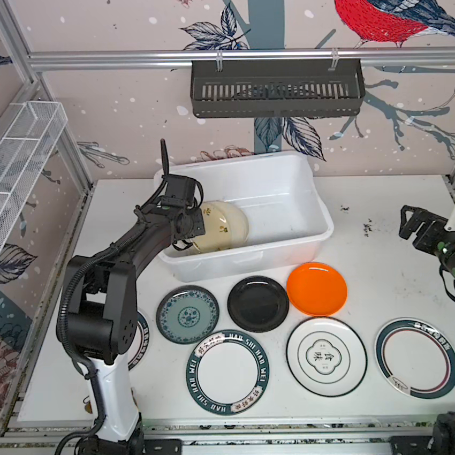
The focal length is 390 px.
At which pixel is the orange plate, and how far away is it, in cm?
(315, 288), 97.8 cm
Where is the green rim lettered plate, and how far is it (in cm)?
(228, 365), 86.0 cm
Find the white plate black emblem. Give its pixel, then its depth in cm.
(326, 356), 87.5 cm
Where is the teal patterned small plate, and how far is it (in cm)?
(198, 324), 92.8 cm
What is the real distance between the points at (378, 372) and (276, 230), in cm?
45.1
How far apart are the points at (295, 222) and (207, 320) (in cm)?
38.1
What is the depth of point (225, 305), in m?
0.95
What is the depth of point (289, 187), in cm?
115.9
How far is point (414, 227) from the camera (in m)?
0.71
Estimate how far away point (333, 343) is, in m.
0.90
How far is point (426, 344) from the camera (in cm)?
89.3
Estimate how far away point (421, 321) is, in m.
0.91
